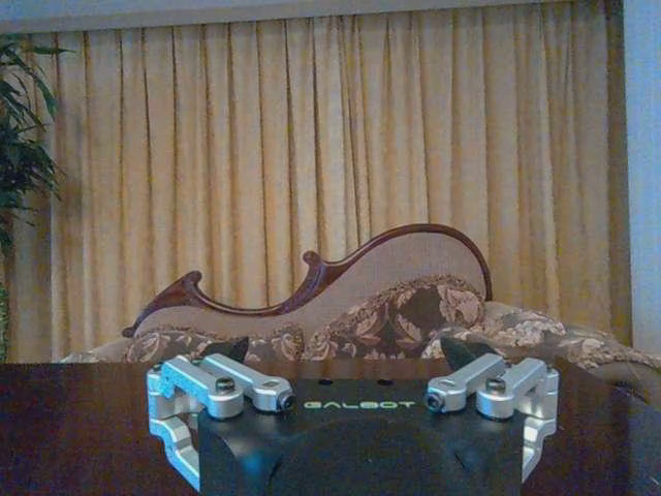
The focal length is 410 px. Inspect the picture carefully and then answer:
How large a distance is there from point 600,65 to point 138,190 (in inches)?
110.68

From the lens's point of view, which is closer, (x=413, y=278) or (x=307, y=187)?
(x=413, y=278)

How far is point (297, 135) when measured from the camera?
92.92 inches

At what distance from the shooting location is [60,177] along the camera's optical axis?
245.1 cm

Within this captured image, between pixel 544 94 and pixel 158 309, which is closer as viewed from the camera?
pixel 158 309

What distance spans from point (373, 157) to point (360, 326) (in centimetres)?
116.9

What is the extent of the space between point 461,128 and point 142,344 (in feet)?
6.63

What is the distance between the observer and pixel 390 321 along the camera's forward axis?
1.56 metres

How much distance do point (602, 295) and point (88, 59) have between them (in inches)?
132.66

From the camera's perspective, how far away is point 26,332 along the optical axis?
8.141ft

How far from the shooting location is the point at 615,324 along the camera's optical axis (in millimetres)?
2313

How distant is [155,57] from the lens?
242.7 centimetres

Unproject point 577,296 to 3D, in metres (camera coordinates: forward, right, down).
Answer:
(2.334, 1.463, 0.264)

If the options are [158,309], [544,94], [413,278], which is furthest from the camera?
[544,94]

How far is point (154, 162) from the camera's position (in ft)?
8.00

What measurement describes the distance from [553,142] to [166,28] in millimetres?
2379

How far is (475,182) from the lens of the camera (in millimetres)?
2349

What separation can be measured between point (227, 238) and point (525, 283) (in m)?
1.77

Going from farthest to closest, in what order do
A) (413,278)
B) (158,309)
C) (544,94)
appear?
(544,94) > (158,309) > (413,278)

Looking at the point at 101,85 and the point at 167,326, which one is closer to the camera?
the point at 167,326

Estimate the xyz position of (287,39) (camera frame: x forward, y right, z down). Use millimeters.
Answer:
(2378, -227, -1246)

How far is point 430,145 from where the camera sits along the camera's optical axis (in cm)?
237.0

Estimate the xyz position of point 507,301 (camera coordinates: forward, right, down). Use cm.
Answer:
(234.7, 105.7, 29.5)
